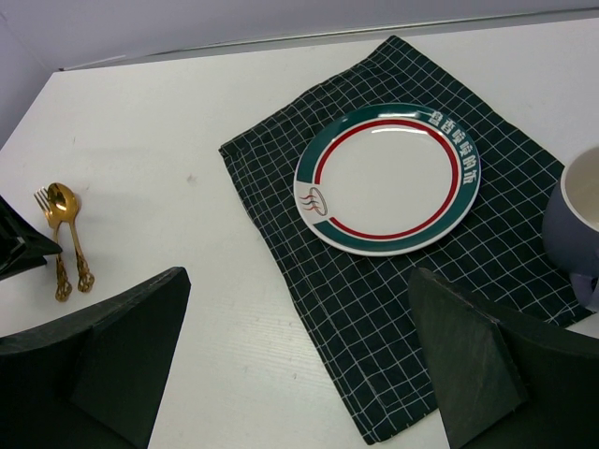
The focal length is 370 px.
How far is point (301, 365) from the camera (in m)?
0.355
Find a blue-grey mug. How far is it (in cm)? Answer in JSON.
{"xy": [576, 224], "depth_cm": 25.2}
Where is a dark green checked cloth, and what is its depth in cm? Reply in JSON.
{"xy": [374, 318], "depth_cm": 35.1}
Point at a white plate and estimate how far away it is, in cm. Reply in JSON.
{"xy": [388, 178], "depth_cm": 41.4}
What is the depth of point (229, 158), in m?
0.510
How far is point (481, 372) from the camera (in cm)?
8.8
